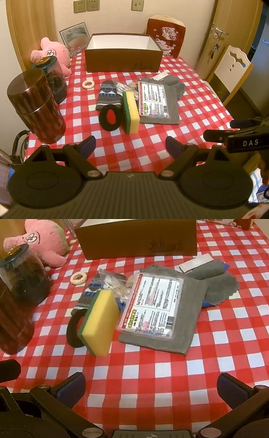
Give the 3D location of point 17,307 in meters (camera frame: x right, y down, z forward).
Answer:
(-0.271, -0.047, 0.407)

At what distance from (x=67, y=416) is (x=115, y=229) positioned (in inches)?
20.15

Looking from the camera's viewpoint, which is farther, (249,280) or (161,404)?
(249,280)

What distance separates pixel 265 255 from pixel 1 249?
0.770 meters

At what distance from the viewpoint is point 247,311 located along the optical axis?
0.360 m

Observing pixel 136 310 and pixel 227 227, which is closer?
pixel 136 310

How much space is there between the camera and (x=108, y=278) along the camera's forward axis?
44.6 centimetres

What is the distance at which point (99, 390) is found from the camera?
32.7cm

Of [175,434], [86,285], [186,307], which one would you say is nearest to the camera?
[175,434]

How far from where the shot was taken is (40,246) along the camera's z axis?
54.6 centimetres

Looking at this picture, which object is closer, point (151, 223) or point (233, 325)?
point (233, 325)

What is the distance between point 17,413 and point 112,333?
0.323 metres

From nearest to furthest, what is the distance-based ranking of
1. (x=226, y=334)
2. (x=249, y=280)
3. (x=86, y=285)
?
1. (x=226, y=334)
2. (x=249, y=280)
3. (x=86, y=285)

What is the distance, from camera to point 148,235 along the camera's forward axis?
482mm

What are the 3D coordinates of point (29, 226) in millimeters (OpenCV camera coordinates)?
(-364, -339, 555)

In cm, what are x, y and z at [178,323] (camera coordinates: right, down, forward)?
(8.1, -0.9, 36.1)

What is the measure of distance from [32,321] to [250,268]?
578 mm

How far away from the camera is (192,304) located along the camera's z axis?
370mm

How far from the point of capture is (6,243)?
1.507 feet

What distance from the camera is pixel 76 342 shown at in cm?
40.1

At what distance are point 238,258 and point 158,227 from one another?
22.7cm

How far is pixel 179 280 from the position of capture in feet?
1.322

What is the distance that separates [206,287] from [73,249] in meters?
0.507
